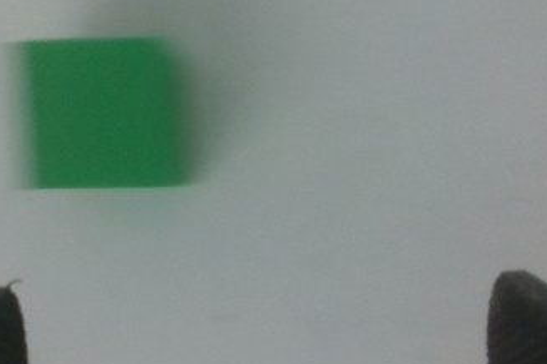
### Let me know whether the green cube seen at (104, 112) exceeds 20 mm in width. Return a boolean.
True

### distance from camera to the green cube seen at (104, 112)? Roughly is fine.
Approx. 24 cm

